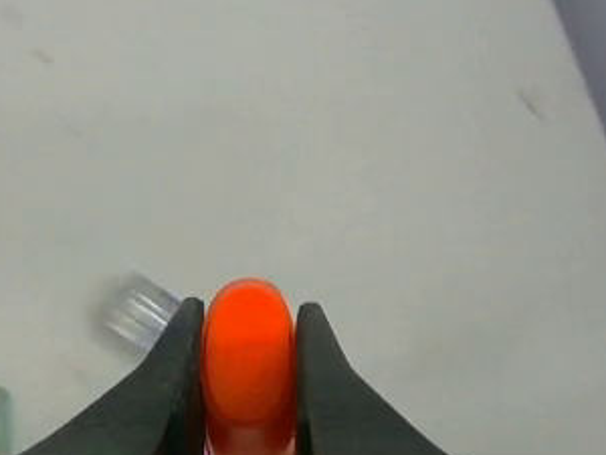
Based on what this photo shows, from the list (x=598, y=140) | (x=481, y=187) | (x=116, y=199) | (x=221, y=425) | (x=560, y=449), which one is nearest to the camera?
(x=221, y=425)

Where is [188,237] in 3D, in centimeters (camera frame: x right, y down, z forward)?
(-6.7, 0.6, 46.4)

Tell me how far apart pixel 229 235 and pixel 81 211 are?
91mm

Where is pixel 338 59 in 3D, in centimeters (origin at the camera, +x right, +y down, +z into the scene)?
(2.6, -12.3, 58.2)

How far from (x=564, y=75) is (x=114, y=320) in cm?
50.5

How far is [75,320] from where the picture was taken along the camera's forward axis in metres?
0.411

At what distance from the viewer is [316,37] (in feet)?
1.897

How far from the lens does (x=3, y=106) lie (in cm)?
43.0

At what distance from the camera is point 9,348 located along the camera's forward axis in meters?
0.388

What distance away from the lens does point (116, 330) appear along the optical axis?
0.420m

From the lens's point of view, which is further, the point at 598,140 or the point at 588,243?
the point at 598,140

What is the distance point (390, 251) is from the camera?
544 millimetres

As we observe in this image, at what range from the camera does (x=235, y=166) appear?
499mm

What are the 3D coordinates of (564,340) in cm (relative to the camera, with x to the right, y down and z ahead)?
(20.2, 8.7, 60.9)

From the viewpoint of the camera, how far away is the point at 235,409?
0.127 m

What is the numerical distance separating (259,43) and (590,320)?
34.2 cm

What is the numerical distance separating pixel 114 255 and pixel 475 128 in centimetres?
33.2

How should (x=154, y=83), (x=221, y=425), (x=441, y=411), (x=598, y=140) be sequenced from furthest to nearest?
(x=598, y=140) > (x=441, y=411) > (x=154, y=83) > (x=221, y=425)

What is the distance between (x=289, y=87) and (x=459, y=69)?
17.8 centimetres

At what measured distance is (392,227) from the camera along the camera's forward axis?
21.78 inches

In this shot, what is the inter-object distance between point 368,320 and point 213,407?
1.281 ft

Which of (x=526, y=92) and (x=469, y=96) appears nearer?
(x=469, y=96)

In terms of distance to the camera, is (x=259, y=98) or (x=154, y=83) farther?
(x=259, y=98)
